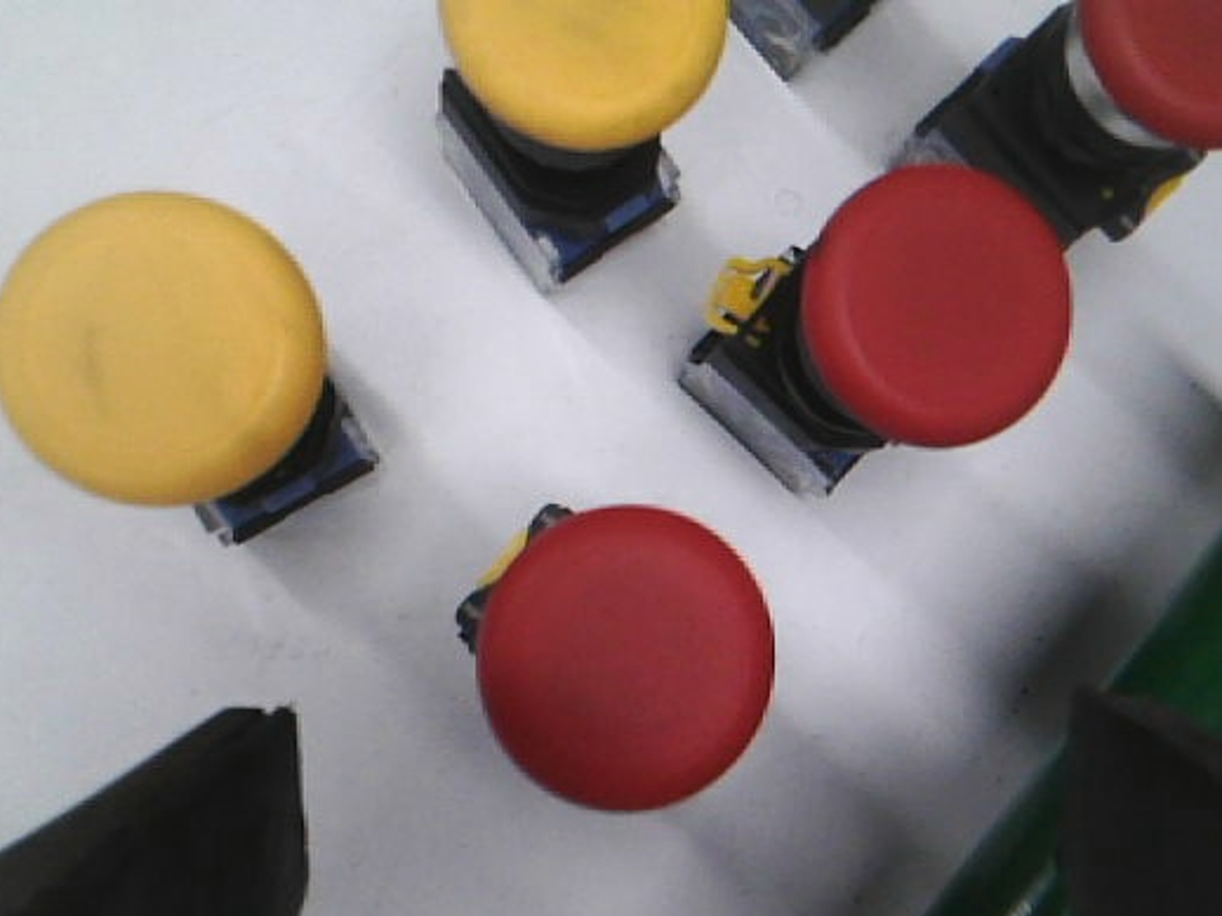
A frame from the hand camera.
| the red button at 625,641 width estimate | 3.8 cm |
| measured depth of the red button at 625,641 | 14.7 cm |
| distance the red button at 625,641 to the yellow mushroom-head push button at 563,93 | 7.1 cm |
